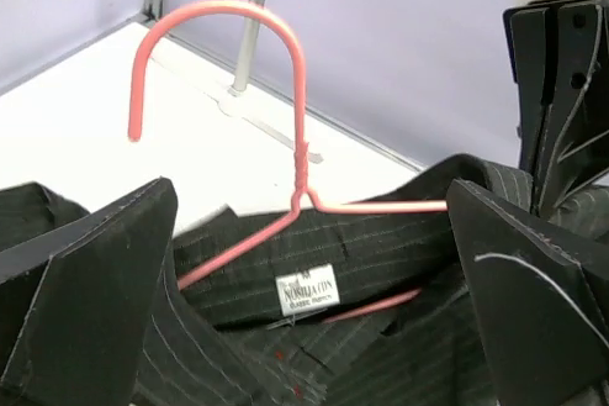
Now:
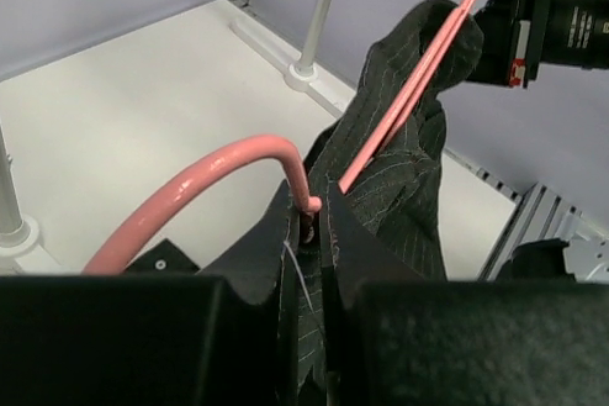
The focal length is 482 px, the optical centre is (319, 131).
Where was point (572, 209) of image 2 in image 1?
hidden
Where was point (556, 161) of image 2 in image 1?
[502, 152]
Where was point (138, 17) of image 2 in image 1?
[40, 58]
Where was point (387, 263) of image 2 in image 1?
on the gripper
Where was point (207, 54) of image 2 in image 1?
[129, 91]
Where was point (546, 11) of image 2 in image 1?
moved
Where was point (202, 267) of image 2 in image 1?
on the gripper
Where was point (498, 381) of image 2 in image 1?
on the gripper
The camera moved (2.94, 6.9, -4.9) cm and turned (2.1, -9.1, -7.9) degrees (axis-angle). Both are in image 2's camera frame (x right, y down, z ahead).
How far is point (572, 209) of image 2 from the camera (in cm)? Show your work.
In image 1: hidden, so can't triangulate
Depth by eye ~ 85.5 cm
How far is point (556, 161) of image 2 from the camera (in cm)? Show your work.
In image 1: (502, 152)
Lens distortion: small
With the camera's turn undone = (502, 152) rotated by (-2.1, 9.1, 7.9) degrees = (590, 205)
Parallax in y = 205 - 161 = 44 px
Pixels from centre = 205 - 131 = 74 px
Depth = (focal length * move down - pixels from centre * move ahead) / parallax = (482 * 6.9 - 74 * (-4.9)) / 44 = (3325.8 - (-362.6)) / 44 = 3688.4 / 44 = 83.8 cm
